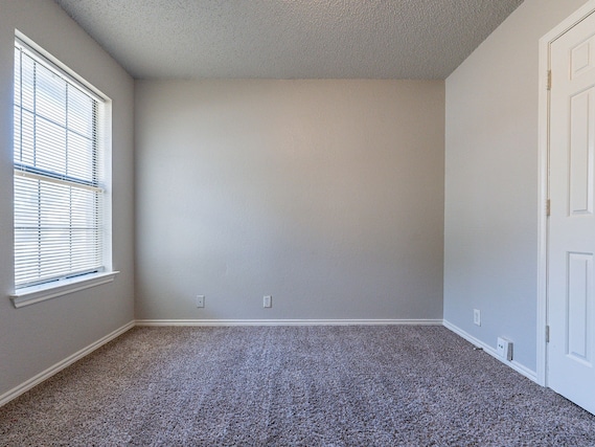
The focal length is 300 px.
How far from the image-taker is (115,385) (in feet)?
6.28

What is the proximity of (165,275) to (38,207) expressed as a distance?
134cm

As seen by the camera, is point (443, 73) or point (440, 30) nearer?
point (440, 30)

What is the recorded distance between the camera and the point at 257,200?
123 inches

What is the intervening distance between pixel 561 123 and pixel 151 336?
11.4ft

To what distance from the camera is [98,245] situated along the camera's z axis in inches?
105

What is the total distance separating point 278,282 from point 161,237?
1.29 metres

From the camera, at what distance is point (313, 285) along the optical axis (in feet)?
10.3

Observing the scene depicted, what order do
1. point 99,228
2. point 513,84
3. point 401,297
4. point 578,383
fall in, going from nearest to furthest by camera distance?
point 578,383 → point 513,84 → point 99,228 → point 401,297

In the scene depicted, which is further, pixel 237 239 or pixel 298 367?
pixel 237 239

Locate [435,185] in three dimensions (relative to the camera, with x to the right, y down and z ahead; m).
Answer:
(1.43, -0.39, 3.16)

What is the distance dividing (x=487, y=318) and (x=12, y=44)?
3.75 m

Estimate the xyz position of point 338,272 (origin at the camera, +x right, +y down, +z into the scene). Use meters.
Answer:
(0.42, 0.51, 3.16)

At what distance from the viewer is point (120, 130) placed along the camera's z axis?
2873 millimetres

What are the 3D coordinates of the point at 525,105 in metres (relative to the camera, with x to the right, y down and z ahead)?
(1.55, -0.80, 2.08)

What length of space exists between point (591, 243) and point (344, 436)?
1611 millimetres

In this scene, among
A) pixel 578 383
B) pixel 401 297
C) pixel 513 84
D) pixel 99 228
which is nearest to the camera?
pixel 578 383

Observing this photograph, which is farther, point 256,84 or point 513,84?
point 256,84

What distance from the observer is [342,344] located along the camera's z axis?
8.57 feet

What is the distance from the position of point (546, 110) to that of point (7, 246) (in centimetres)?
331

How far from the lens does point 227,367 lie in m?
2.17

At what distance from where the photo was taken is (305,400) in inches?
69.3

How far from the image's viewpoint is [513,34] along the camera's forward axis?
2.19 metres
